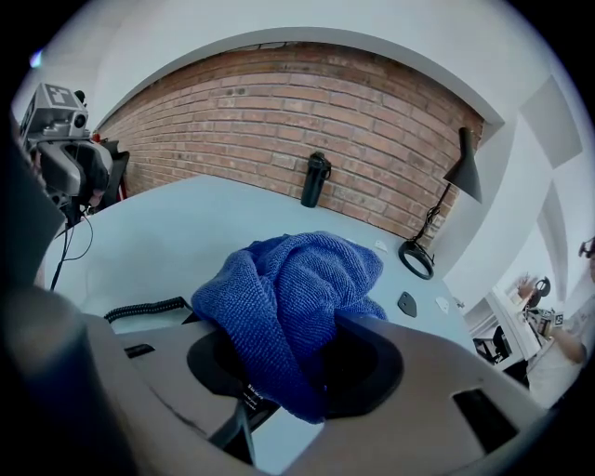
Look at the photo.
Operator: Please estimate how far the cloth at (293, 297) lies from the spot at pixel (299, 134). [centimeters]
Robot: approximately 60.5 cm
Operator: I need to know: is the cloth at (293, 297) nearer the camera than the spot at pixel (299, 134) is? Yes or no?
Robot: yes
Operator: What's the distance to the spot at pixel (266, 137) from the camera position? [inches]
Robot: approximately 20.8 in
